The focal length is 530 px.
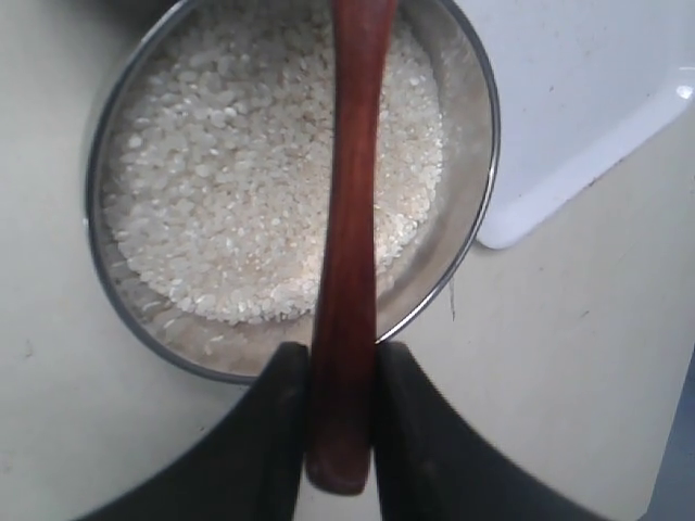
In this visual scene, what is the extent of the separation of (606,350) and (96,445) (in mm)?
387

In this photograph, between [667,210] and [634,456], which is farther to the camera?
[634,456]

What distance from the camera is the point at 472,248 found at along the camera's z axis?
31.0 cm

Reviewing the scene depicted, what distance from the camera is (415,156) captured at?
0.21 meters

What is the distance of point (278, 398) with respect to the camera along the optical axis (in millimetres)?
90

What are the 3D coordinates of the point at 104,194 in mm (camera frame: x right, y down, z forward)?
(-68, -12, 152)

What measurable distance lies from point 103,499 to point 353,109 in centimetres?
24.1

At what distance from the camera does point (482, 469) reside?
0.232ft

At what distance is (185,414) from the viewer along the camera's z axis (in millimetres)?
256

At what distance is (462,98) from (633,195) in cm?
23.8

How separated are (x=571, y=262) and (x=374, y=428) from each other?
29.7 centimetres

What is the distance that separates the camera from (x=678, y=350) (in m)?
0.52

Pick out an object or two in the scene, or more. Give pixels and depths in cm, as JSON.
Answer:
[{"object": "spoon", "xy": [350, 217], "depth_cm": 10.3}, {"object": "bowl", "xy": [462, 206], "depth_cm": 20.9}]

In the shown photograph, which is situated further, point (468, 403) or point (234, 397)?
point (468, 403)

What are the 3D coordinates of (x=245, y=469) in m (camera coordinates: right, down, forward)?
(-0.013, 0.030, 0.070)

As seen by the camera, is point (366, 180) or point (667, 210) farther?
point (667, 210)

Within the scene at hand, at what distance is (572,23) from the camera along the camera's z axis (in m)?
0.27

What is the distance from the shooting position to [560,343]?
0.40m
